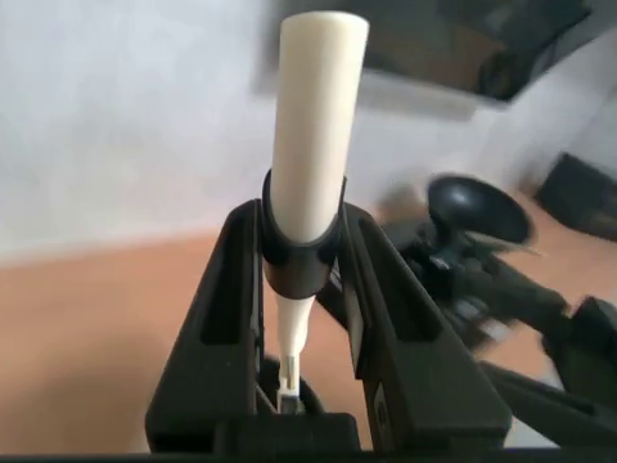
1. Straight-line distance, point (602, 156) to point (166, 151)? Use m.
~1.920 metres
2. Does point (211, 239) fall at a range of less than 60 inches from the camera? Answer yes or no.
Yes
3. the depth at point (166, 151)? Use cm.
~64.6 centimetres
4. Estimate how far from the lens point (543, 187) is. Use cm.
~175.0 centimetres
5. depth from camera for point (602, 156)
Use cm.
~187.4 centimetres
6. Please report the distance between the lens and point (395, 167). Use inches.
~46.4 inches
